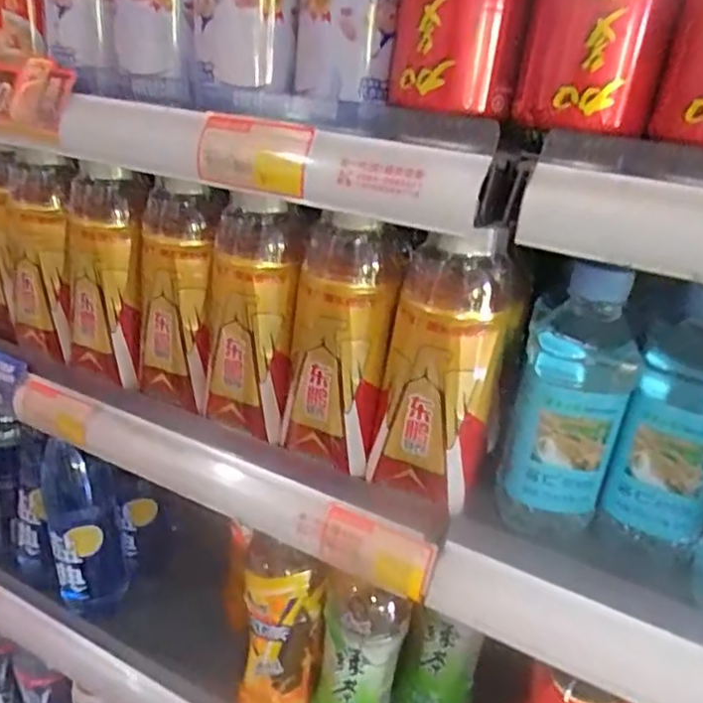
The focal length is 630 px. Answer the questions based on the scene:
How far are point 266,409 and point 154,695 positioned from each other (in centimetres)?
33.9

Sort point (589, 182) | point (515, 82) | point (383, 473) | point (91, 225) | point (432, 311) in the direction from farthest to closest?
point (91, 225) > point (383, 473) > point (432, 311) > point (515, 82) > point (589, 182)

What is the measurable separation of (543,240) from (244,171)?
0.534 feet

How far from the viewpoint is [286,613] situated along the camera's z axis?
0.488 metres

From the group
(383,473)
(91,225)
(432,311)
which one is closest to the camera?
(432,311)

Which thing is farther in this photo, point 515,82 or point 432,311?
point 432,311

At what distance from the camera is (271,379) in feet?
1.393

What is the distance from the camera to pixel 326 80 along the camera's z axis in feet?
1.116

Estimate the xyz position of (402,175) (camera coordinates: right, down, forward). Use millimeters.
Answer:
(25, -86, 309)

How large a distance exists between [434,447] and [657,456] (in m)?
0.127

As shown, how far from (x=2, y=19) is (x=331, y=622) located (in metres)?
0.493

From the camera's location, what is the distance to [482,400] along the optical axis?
369 mm

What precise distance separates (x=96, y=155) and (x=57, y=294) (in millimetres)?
151

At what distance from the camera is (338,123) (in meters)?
0.345

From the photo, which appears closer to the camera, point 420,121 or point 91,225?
point 420,121

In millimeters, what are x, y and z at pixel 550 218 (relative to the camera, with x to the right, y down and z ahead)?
(90, -60, 286)

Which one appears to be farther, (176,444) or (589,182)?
(176,444)

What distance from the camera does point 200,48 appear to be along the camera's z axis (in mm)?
367

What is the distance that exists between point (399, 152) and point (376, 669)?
0.388m

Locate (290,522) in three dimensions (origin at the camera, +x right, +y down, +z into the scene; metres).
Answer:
(-0.040, 0.112, 0.416)

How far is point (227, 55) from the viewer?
0.361 meters

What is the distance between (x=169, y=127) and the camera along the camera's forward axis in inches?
14.40

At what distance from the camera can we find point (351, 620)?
46.9cm
